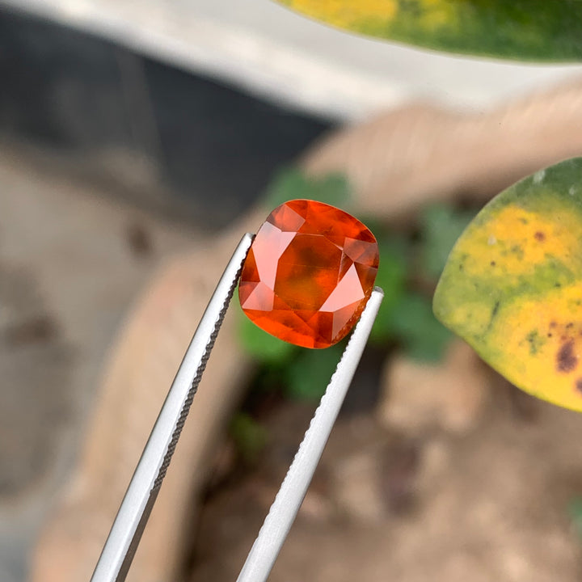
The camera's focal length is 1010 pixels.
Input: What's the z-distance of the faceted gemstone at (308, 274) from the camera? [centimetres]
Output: 7.5 centimetres
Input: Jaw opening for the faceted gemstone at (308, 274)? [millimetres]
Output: 11 millimetres
